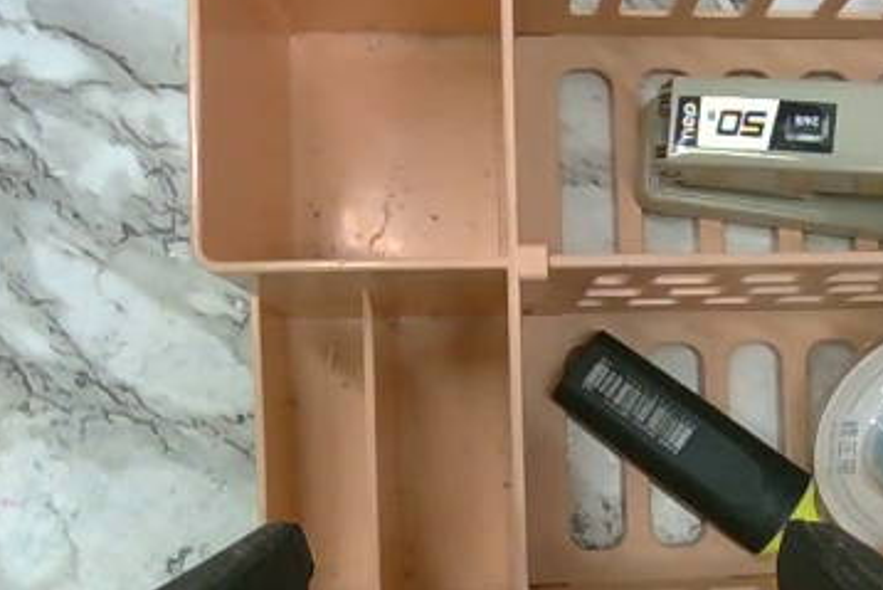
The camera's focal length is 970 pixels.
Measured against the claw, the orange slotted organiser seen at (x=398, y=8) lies left.
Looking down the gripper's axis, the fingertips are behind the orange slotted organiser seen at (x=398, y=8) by 17.2 cm.
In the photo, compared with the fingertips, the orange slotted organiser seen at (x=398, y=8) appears higher.
